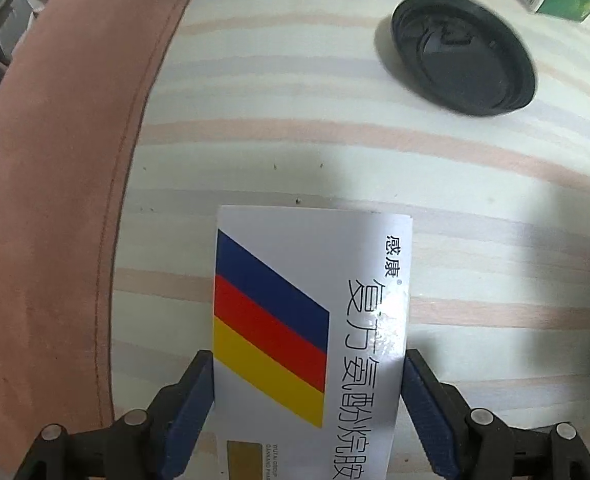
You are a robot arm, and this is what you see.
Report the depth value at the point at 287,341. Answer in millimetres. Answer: The range from the camera to the point at 287,341 is 100 millimetres.
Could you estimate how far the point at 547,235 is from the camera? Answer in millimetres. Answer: The point at 547,235 lies at roughly 173 millimetres from the camera.
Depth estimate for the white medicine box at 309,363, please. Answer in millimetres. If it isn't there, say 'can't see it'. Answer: The white medicine box at 309,363 appears at a camera distance of 98 millimetres.
